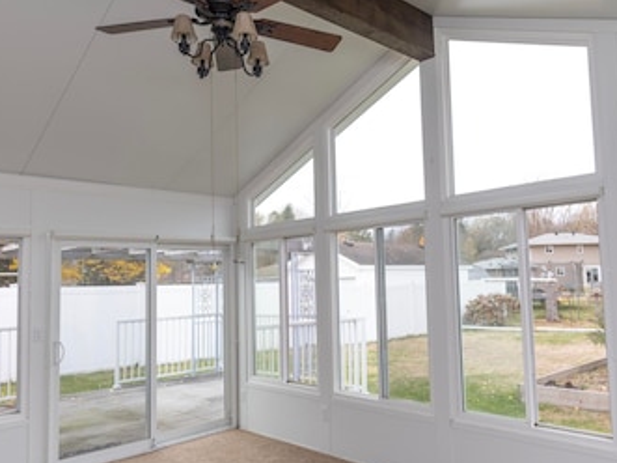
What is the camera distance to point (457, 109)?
4135 mm

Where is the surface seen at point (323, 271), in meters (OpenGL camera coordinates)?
(0.16, -0.39, -5.09)

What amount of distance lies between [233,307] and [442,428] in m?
2.95

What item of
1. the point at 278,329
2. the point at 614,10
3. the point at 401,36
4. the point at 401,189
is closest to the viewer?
the point at 614,10

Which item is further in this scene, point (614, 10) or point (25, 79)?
point (25, 79)

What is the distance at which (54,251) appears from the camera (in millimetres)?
4893

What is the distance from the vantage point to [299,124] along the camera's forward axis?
530 cm

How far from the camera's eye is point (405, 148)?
4.49 m

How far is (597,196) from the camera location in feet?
10.6

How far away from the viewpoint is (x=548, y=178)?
3.50 meters

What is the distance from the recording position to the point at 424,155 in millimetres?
4236

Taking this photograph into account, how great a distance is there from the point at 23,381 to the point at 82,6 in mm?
3131

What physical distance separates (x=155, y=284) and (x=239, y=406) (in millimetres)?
1655

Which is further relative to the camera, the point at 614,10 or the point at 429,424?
the point at 429,424

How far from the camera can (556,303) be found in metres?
3.45

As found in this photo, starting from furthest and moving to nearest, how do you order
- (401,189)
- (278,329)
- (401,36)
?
(278,329) > (401,189) > (401,36)

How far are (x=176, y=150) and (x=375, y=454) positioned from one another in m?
3.28

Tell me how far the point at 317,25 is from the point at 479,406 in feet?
10.4

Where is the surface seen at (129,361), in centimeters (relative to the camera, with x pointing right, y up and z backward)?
(-173, -128, -536)

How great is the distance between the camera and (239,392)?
5953mm

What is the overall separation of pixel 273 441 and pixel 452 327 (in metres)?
2.44

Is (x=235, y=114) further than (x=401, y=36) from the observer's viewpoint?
Yes

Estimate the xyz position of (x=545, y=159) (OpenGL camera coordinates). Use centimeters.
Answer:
(166, 50, -355)
